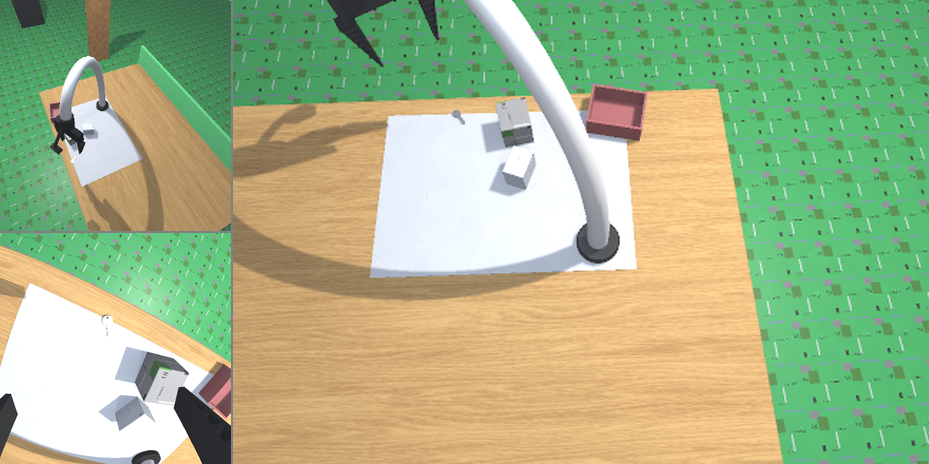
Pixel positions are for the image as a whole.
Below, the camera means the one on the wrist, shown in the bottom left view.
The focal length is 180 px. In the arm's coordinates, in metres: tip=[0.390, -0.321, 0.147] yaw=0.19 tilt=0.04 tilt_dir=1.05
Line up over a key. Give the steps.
Key: at (108, 324)
Going straight down, the gripper lands at: (88, 322)
Error right in the image ≈ 0.036 m
Error up in the image ≈ -0.005 m
Image right, in the arm's axes = (cos(yaw), sin(yaw)) = (cos(0.19), sin(0.19)) = (0.982, 0.189)
Image up, in the arm's axes = (-sin(yaw), cos(yaw)) = (-0.189, 0.982)
Move = error right × image right + error up × image up = 0.036 × (0.982, 0.189) + (-0.005) × (-0.189, 0.982) = (0.036, 0.002) m
New position = tip + move = (0.390, -0.321) + (0.036, 0.002) = (0.426, -0.319) m
Length of the move = √(0.036² + 0.002²) = 0.036 m
Lined up before moving (within 0.02 m)? 0.036 ≥ 0.02, so no
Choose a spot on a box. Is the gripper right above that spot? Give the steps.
Box: at (160, 379)
Going straight down, the gripper lands at: (88, 322)
Error right in the image ≈ 0.118 m
Error up in the image ≈ -0.088 m
Image right, in the arm's axes = (cos(yaw), sin(yaw)) = (cos(0.19), sin(0.19)) = (0.982, 0.189)
Image up, in the arm's axes = (-sin(yaw), cos(yaw)) = (-0.189, 0.982)
Move = error right × image right + error up × image up = 0.118 × (0.982, 0.189) + (-0.088) × (-0.189, 0.982) = (0.133, -0.064) m
New position = tip + move = (0.390, -0.321) + (0.133, -0.064) = (0.523, -0.385) m
Length of the move = √(0.133² + (-0.064)²) = 0.148 m
Lined up (within 0.02 m)? 0.148 ≥ 0.02, so no
